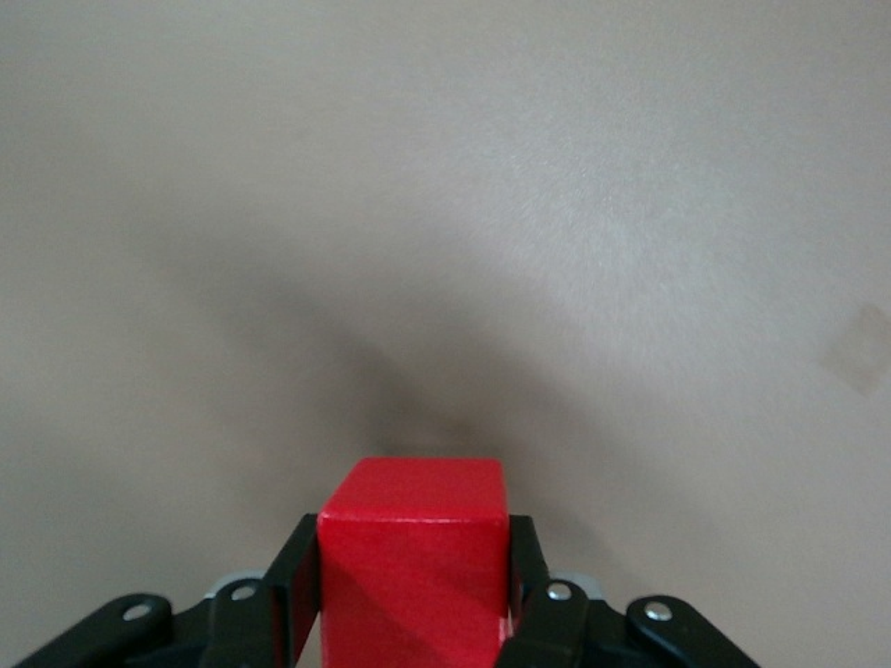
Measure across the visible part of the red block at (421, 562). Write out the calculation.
Actual size ≈ 4.7 cm
Edges: (322, 562), (507, 562)
Apparent size = 507 − 322 = 185 px
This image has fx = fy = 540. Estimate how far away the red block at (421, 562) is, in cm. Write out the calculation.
Depth = focal length × actual size / apparent size = 540 × 4.7 / 185 = 13.7 cm
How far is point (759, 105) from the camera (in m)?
0.19
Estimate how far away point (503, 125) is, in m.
0.20
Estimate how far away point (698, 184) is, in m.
0.20
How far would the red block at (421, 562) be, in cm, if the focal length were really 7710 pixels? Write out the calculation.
Depth = focal length × actual size / apparent size = 7710 × 4.7 / 185 = 195.9 cm
